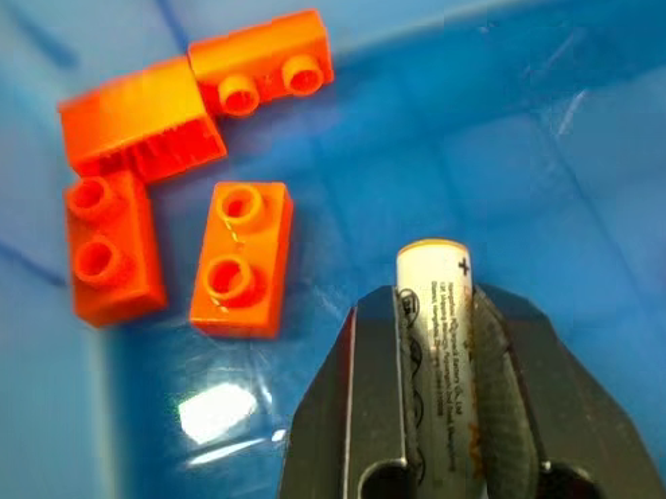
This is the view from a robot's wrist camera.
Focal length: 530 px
### Which has more distance from the camera: the surface at 26,271 or the silver battery @ 436,359? Answer in a sentence.
It would be the surface at 26,271.

### Determine whether the surface at 218,314 or the surface at 476,74 is closer to the camera. Answer in a sentence.
The closer one is the surface at 218,314.

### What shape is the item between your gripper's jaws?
It is a cylinder.

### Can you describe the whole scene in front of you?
My dark gripper jaws are closed around a white battery with small printed text and a plus sign near its end. Four orange toy bricks lie on the left side of what looks like a blue tray or bin. Bright light reflects off the shiny blue surface near the bottom.

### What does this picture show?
A dark gripper is holding a small white battery over a blue surface with several orange toy bricks on it.

